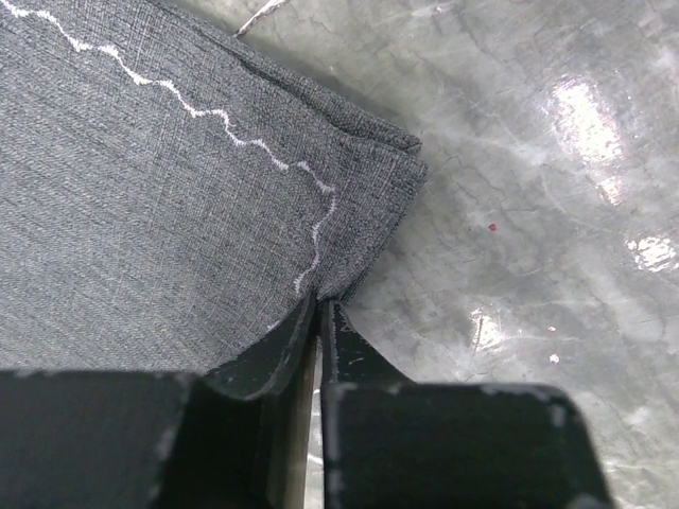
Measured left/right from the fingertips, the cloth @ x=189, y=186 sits 4.9 cm left.
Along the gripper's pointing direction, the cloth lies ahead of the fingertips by 3.5 cm.
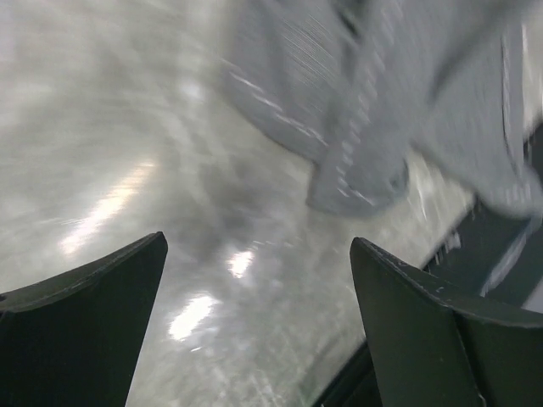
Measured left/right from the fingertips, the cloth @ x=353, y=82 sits 7.7 cm right.
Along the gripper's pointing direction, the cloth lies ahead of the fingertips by 19.2 cm.
